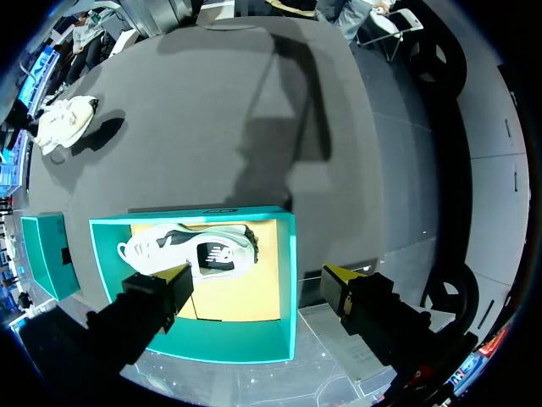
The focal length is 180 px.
Which would the camera see as farther away: the surface at [414, 197] or the surface at [216, 329]?
surface at [414, 197]
How far into the scene is the surface at [248, 170], counting from the camera? [millimetres]
368
distance camera the surface at [124, 132]
[millimetres]
341
